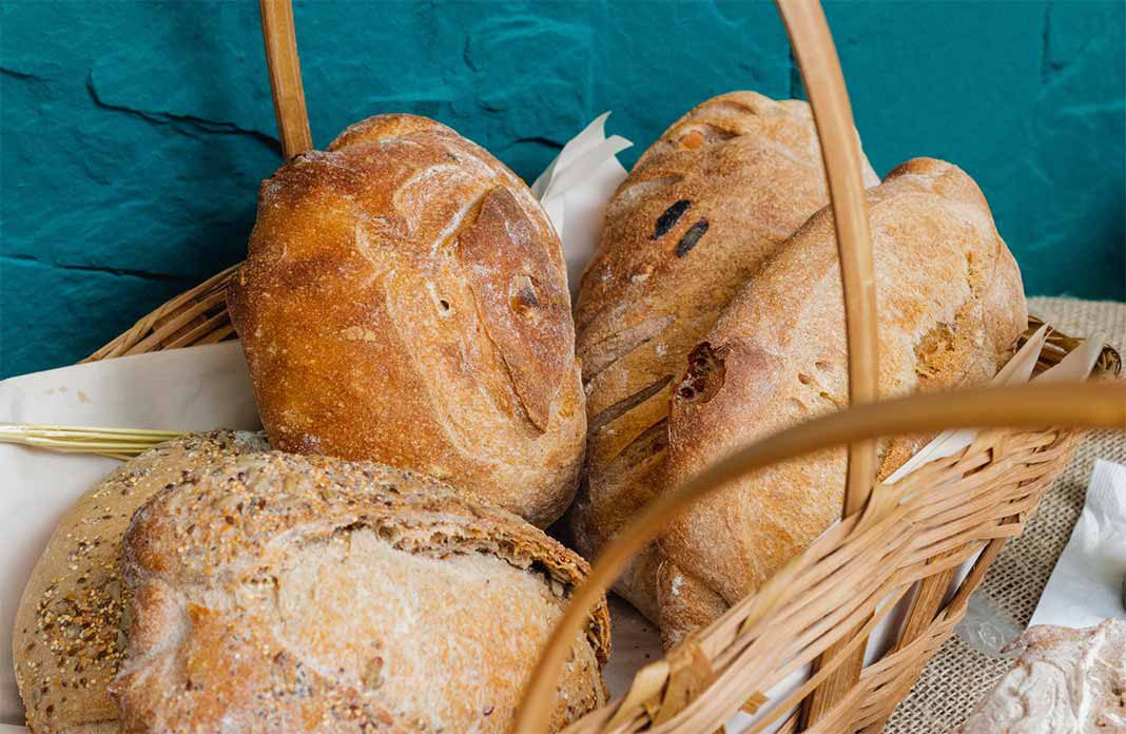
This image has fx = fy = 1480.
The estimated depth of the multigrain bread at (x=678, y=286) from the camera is 69.2 cm.
